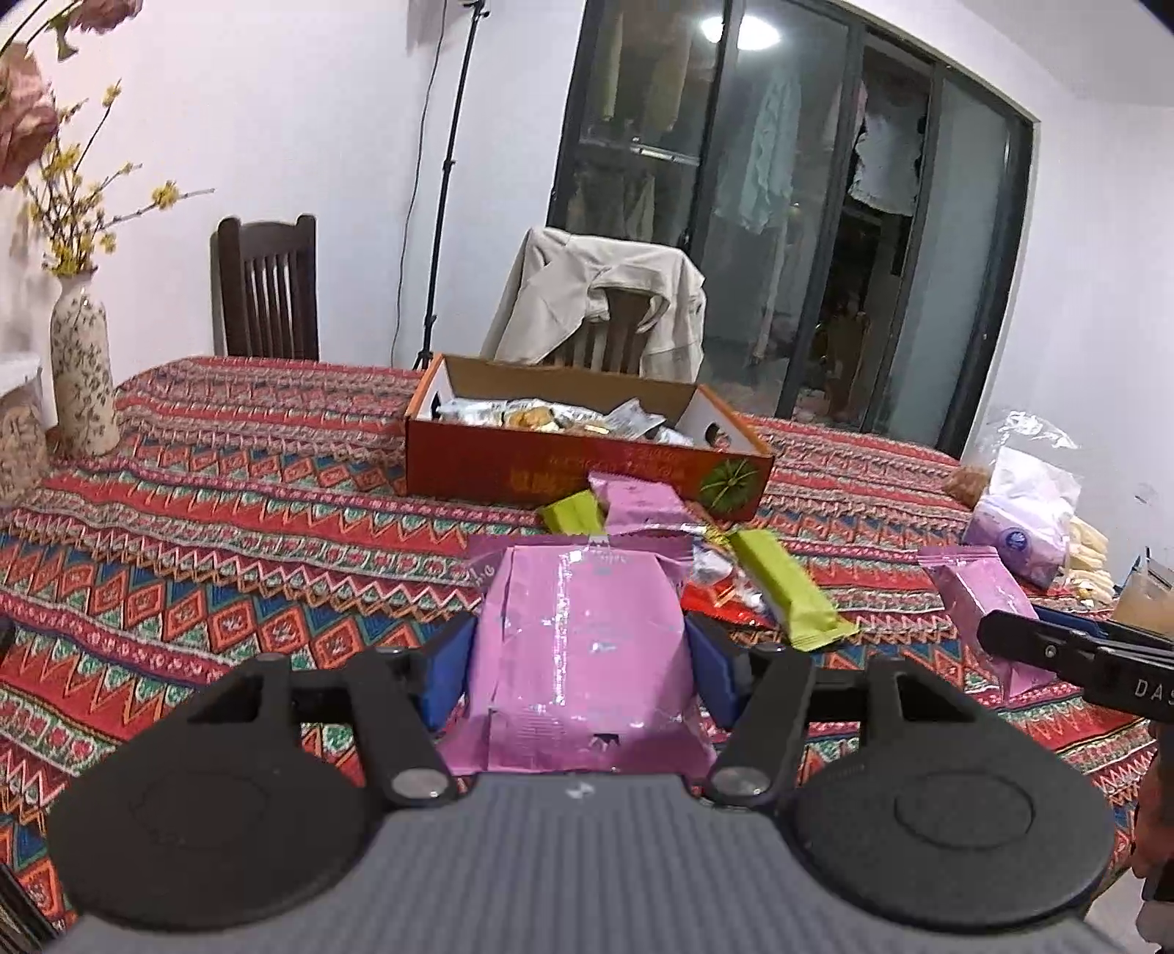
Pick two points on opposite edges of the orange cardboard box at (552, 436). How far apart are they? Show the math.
Physical span ≈ 32.3 cm
Endpoints: (405, 422), (773, 459)
Apparent span = √((773 - 405)² + (459 - 422)²) = 370 px
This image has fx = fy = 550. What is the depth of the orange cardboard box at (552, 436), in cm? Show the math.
Distance = focal length · physical span / apparent span = 550 · 32.3 / 370 = 48.0 cm
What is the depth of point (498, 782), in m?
0.060
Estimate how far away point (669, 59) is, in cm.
172.5
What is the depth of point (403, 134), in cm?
144.7
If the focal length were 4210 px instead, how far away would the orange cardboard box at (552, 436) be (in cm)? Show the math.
Distance = focal length · physical span / apparent span = 4210 · 32.3 / 370 = 367.5 cm
